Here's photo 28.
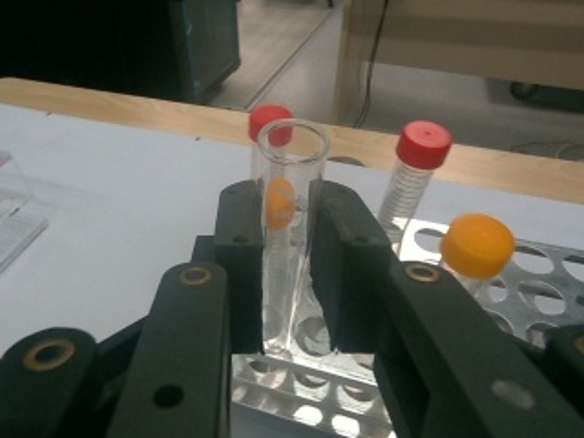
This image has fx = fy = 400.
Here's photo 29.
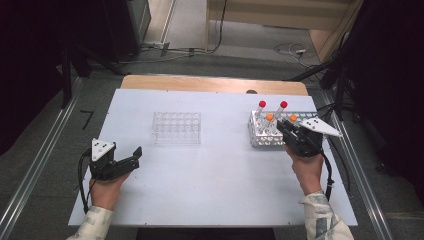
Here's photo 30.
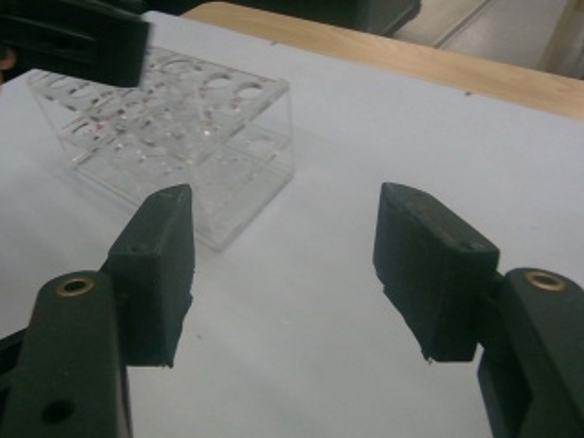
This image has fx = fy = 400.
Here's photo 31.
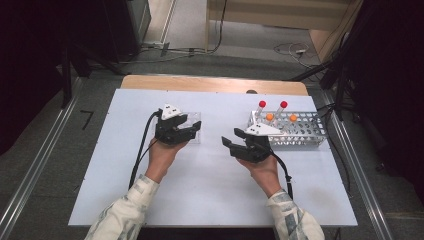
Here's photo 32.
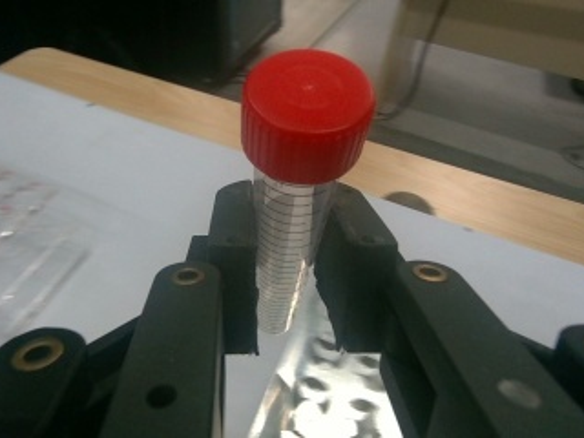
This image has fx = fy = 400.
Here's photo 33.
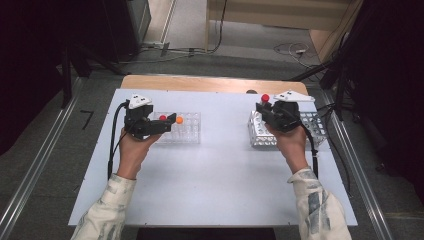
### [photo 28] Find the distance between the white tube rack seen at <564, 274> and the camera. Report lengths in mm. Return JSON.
{"estimate_mm": 200}

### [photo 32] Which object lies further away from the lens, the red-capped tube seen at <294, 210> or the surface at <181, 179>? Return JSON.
{"estimate": "surface at <181, 179>"}

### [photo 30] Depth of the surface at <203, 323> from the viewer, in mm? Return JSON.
{"estimate_mm": 206}

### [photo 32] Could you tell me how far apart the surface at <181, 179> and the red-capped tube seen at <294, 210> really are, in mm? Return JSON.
{"estimate_mm": 300}

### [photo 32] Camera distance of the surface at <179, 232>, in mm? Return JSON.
{"estimate_mm": 316}

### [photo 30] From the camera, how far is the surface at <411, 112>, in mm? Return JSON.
{"estimate_mm": 323}

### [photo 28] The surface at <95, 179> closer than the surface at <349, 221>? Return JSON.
{"estimate": false}

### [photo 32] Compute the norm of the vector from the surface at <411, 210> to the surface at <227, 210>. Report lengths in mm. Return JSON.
{"estimate_mm": 291}

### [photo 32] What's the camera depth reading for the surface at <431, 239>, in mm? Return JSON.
{"estimate_mm": 334}

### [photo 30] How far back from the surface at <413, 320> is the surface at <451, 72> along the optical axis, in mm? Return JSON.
{"estimate_mm": 312}

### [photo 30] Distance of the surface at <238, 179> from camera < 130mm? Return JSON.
{"estimate": false}

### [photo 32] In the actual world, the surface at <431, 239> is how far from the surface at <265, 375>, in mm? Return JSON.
{"estimate_mm": 175}

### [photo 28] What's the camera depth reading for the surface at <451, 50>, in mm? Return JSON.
{"estimate_mm": 1359}

